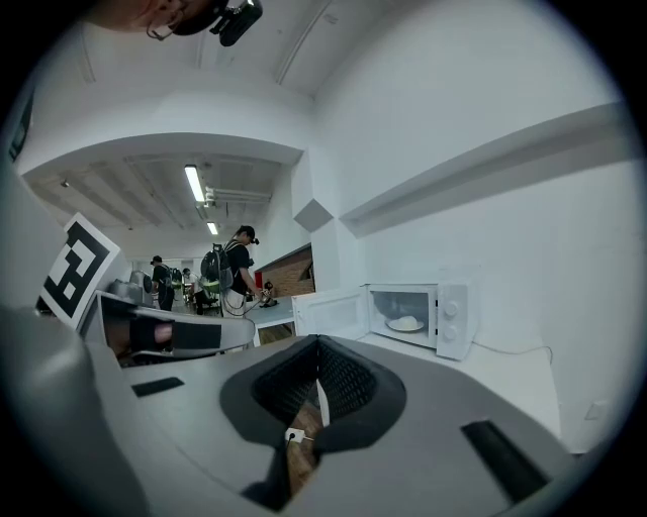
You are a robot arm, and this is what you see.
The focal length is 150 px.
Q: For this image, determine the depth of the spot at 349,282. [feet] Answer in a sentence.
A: Its depth is about 3.5 ft.
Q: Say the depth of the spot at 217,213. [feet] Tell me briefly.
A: Somewhere near 12.4 ft.
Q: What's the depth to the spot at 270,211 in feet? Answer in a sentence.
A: Its depth is about 10.3 ft.
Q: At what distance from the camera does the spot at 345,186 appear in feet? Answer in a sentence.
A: It's roughly 3.3 ft from the lens.
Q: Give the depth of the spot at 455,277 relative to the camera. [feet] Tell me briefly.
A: 1.9 ft.
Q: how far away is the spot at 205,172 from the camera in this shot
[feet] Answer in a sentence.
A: It's 7.5 ft away.
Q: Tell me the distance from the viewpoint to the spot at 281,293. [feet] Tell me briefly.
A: Roughly 10.0 ft from the viewpoint.
